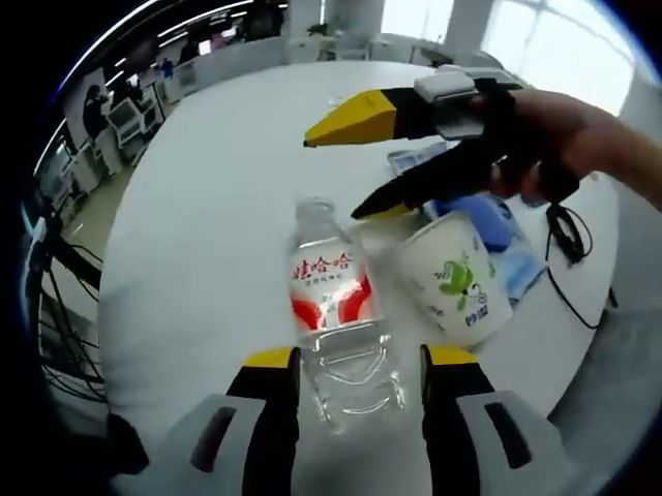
[INFO] depth to the white paper cup at x=460, y=279 (m): 0.119
[INFO] depth to the white table at x=207, y=227 (m): 0.194
[INFO] depth to the spot at pixel x=524, y=214 (m): 0.238
[INFO] depth to the spot at pixel x=467, y=226 (m): 0.130
[INFO] depth to the spot at pixel x=454, y=273 (m): 0.121
[INFO] depth to the spot at pixel x=471, y=84 (m): 0.078
[INFO] the spot at pixel x=450, y=105 depth value (m): 0.084
[INFO] the spot at pixel x=393, y=301 depth from viewpoint (m): 0.169
